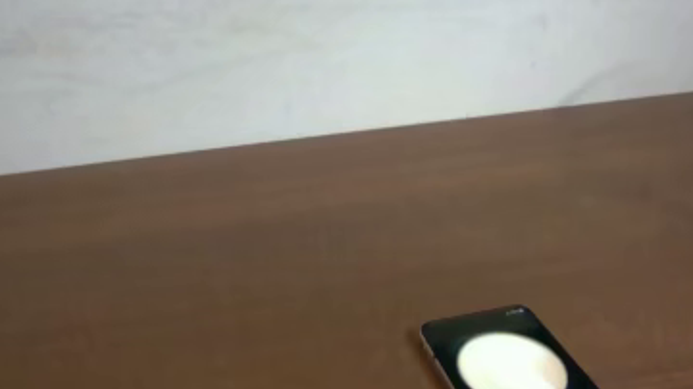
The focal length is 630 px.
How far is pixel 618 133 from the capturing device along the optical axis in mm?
645

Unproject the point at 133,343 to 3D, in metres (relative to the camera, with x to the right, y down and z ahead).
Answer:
(-0.128, 0.090, 0.363)

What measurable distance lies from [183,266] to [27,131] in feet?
0.799

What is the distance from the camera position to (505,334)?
36.5 centimetres

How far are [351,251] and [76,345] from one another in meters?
0.197

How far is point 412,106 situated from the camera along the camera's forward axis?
66.0cm

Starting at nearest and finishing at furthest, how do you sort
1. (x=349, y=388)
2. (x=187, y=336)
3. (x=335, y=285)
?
(x=349, y=388), (x=187, y=336), (x=335, y=285)

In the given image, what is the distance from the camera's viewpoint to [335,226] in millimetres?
486

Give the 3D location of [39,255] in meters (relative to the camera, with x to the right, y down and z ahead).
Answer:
(-0.230, 0.045, 0.449)

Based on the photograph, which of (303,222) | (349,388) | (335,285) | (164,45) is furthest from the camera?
(164,45)

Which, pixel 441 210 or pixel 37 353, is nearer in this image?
pixel 37 353

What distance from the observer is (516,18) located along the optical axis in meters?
0.647

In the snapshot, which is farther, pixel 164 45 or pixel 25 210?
pixel 164 45

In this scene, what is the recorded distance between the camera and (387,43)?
62.1 cm

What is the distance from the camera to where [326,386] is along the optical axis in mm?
335

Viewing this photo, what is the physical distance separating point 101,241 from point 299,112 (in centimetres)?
24.4

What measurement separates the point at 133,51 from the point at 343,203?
236 millimetres

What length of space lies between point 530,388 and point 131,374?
216 mm

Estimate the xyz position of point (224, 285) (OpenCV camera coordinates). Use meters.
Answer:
(-0.083, 0.062, 0.415)

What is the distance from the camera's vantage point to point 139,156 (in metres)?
0.600

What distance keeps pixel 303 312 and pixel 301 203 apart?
0.473 feet

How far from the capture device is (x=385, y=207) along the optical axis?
0.514 metres

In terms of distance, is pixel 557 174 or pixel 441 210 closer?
pixel 441 210
